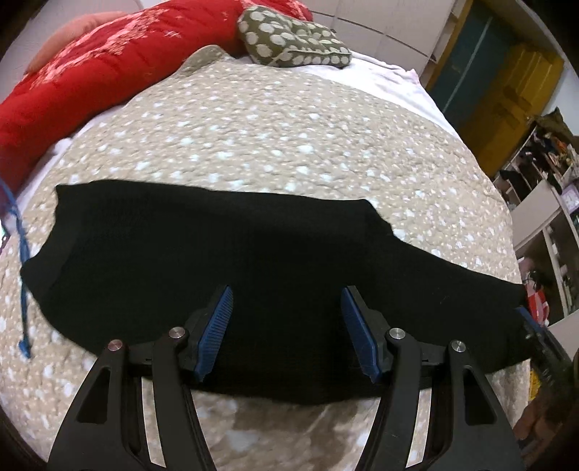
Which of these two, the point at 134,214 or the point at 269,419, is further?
the point at 134,214

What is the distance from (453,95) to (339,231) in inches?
131.02

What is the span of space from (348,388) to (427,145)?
0.437 metres

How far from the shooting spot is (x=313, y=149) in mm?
256

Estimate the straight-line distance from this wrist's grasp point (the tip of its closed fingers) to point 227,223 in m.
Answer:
0.063

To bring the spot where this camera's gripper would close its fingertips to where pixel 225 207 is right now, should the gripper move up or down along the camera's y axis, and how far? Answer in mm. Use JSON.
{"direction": "up", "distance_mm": 57}

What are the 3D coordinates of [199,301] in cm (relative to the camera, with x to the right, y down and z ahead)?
(-5.3, 3.9, 12.6)

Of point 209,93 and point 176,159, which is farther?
point 209,93

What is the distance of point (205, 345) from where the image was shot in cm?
7.2

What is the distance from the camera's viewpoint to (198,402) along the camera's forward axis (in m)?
0.105

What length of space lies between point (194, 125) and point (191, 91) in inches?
5.37

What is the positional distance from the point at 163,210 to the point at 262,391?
14.6cm

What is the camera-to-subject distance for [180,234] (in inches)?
5.74

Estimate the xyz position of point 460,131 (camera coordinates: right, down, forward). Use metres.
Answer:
(2.407, -1.468, 2.117)

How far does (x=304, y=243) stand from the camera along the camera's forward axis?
15.0 centimetres

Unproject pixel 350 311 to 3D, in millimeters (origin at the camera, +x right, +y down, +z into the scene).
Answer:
(31, 35, 100)

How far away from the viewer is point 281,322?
0.127m

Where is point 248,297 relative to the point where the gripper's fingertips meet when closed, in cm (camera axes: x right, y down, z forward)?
(-2.3, 0.2, 0.0)

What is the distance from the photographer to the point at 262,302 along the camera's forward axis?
131mm

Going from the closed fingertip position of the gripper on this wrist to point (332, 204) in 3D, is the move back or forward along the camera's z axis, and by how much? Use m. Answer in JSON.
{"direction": "forward", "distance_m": 0.052}

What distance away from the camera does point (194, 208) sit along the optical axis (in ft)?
0.509

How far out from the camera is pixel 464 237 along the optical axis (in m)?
0.237

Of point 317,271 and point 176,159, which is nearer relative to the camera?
point 317,271

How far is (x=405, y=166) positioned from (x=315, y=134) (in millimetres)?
143

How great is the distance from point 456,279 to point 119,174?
356 mm

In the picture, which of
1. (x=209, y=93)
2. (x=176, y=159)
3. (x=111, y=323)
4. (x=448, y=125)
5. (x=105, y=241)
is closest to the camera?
(x=111, y=323)

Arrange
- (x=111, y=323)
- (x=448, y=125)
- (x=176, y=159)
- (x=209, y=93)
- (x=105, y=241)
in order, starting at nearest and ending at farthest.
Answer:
1. (x=111, y=323)
2. (x=105, y=241)
3. (x=176, y=159)
4. (x=209, y=93)
5. (x=448, y=125)
